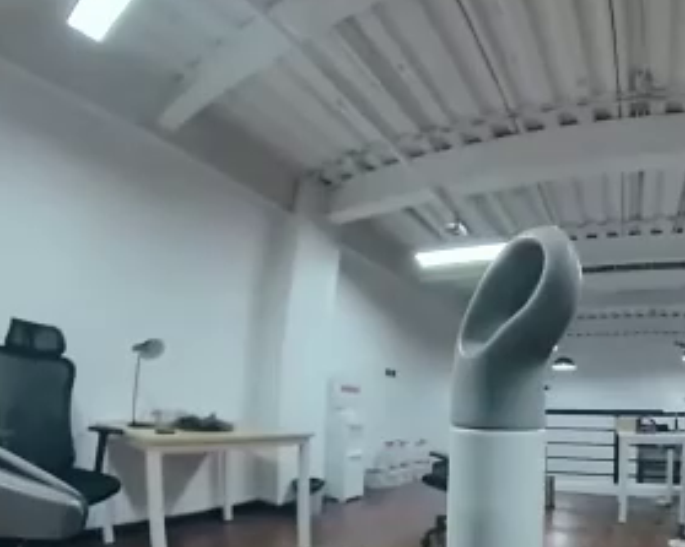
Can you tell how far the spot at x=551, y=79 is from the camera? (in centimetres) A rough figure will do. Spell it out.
three hundred ten centimetres
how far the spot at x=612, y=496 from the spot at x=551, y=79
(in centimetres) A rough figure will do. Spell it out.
five hundred seventy-nine centimetres
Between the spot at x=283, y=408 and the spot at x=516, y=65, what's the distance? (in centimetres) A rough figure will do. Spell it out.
four hundred forty-six centimetres
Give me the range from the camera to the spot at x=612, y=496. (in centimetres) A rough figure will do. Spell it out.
three hundred ninety-two centimetres
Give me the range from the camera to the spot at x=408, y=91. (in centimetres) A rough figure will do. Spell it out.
three hundred seventy-nine centimetres
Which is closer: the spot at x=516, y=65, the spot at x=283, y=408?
the spot at x=516, y=65
